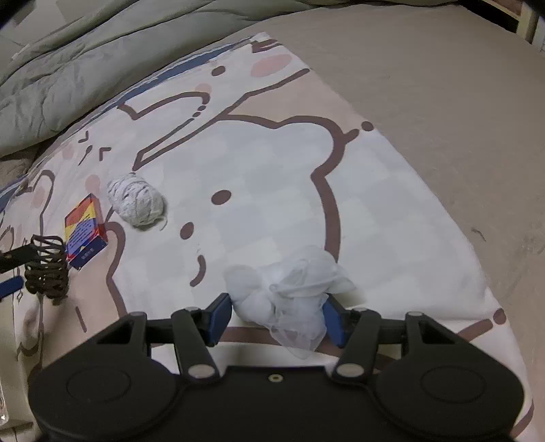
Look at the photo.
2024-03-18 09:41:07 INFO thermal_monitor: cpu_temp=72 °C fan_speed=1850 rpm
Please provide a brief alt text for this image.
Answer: Black gripper over a printed sheet with small items
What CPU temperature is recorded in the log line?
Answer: 72 °C
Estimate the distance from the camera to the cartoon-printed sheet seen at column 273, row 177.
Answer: 230 mm
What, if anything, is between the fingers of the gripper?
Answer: A crumpled, translucent white item
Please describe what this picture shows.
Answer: A black gripper closes around a crumpled, translucent white item above a pale sheet with brown printed outlines, with a small colourful box, a white ball and a dark ridged object to the left.
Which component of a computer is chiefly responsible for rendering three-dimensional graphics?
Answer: The graphics processing unit (GPU)
